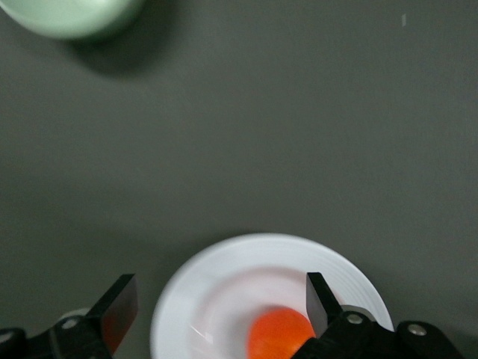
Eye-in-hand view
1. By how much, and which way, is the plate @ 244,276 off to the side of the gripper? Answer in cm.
1.3 cm right
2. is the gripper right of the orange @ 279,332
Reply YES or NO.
NO
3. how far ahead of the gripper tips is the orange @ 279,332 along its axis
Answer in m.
0.090 m
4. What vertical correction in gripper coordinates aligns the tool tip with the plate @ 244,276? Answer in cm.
3.6 cm down
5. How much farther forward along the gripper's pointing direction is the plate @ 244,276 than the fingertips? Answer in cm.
10.7 cm
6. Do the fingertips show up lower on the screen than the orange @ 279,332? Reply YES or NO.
NO
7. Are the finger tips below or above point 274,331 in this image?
above
